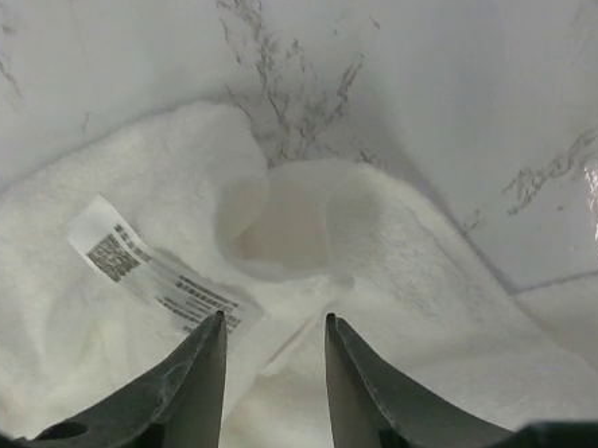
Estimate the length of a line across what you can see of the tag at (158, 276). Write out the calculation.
Actual size ≈ 8.0 cm
Endpoints: (76, 218), (240, 334)
Size in the image = √((240 - 76)² + (334 - 218)²) = 201 px
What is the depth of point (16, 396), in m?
0.314
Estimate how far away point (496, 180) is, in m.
0.206
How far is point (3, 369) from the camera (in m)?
0.301
